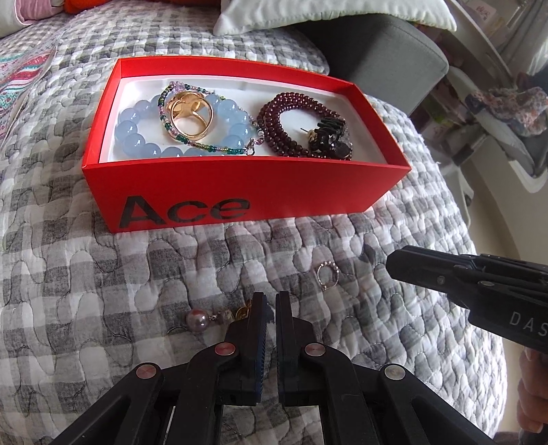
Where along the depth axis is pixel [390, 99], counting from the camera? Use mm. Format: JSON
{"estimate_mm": 379}

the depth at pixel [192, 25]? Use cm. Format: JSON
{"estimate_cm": 29.9}

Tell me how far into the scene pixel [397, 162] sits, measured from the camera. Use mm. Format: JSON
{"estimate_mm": 153}

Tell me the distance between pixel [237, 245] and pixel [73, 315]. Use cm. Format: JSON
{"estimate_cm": 10.3}

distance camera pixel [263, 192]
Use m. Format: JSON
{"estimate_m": 0.129}

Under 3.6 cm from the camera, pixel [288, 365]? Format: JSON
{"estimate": false}

